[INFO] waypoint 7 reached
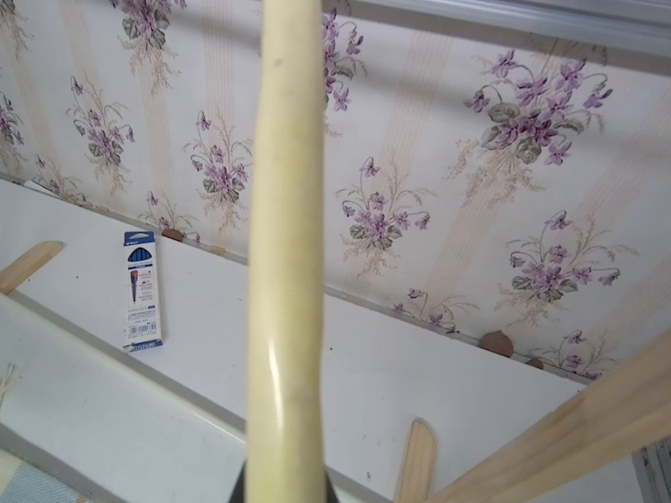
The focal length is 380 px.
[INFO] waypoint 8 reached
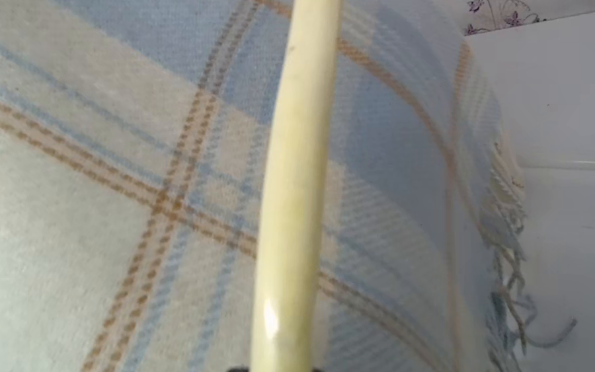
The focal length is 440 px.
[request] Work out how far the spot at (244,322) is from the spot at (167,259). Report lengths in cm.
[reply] 2.6
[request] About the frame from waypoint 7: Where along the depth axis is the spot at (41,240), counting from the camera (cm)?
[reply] 54.2
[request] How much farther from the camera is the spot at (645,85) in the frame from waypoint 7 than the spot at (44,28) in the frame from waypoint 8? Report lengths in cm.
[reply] 25.8
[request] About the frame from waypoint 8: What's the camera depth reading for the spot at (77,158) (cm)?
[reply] 12.0
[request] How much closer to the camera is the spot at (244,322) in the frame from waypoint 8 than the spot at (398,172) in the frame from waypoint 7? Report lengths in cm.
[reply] 36.8
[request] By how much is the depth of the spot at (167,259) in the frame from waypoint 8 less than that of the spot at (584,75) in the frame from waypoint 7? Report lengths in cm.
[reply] 27.0
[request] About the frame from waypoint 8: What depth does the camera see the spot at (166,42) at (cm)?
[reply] 13.6
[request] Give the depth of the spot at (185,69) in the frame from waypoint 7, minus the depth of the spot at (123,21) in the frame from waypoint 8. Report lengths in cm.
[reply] 33.0
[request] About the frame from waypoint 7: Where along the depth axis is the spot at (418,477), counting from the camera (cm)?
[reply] 42.2
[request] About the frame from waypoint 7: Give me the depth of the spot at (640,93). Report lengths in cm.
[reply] 38.9
